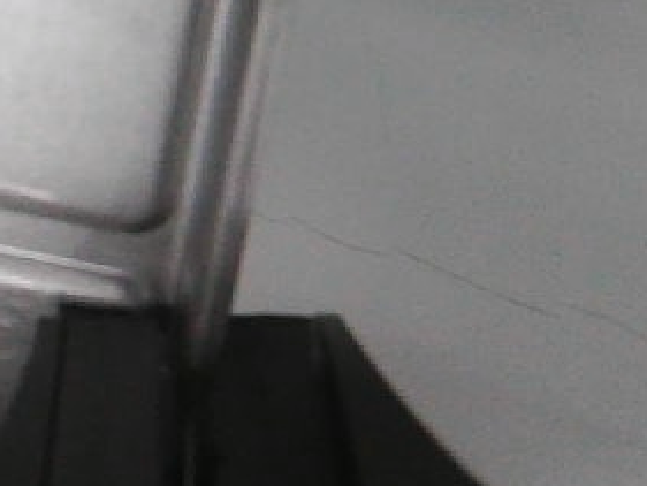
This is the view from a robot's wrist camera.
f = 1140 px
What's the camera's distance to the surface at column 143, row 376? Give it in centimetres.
10.2
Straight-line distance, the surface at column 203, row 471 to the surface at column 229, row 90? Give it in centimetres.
4.0
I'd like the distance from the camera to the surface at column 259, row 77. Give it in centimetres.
11.8
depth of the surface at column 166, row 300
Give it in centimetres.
11.9
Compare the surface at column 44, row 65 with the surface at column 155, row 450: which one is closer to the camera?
surface at column 155, row 450
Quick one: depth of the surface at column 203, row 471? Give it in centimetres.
9.8
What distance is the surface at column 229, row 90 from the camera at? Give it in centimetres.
11.8
